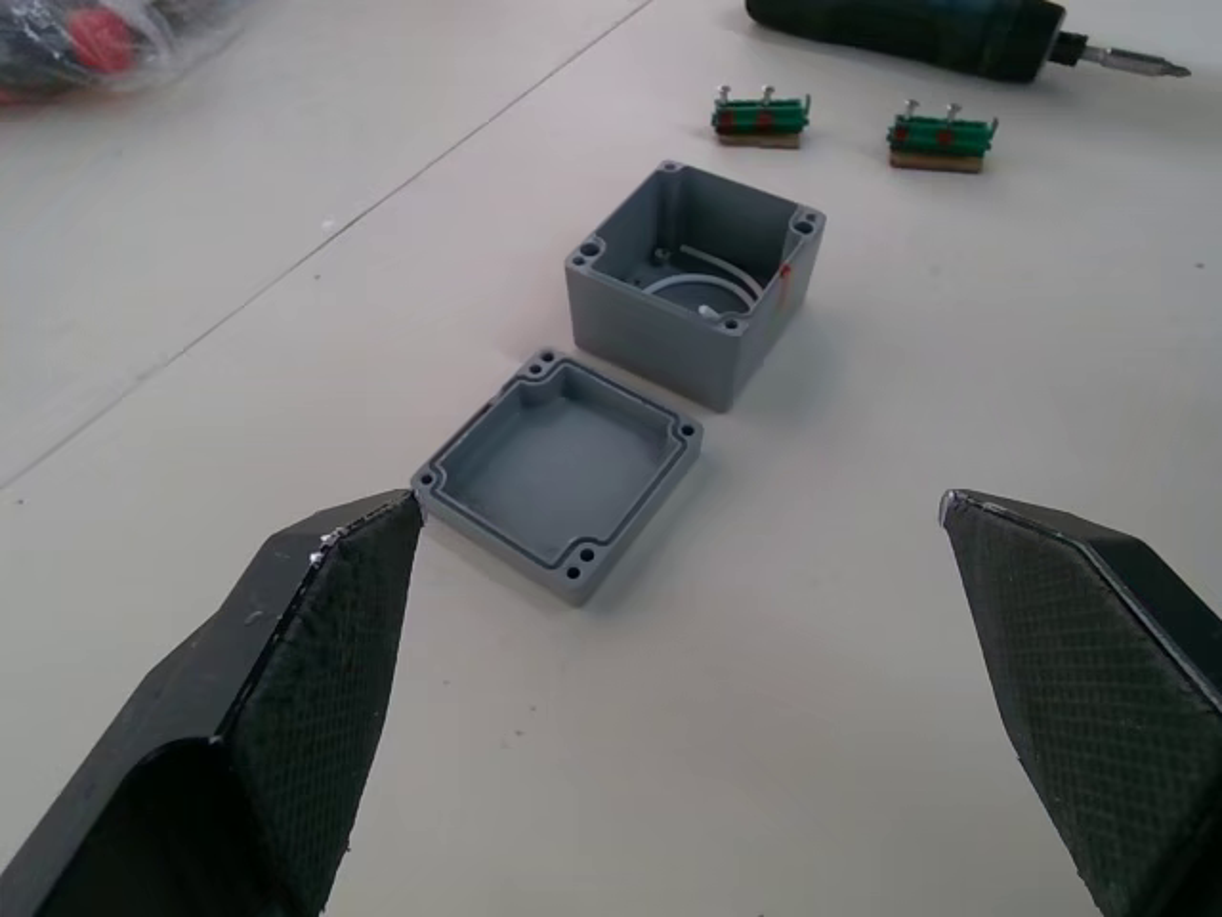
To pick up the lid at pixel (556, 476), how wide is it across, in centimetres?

7.3

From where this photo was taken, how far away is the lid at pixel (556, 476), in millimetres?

268

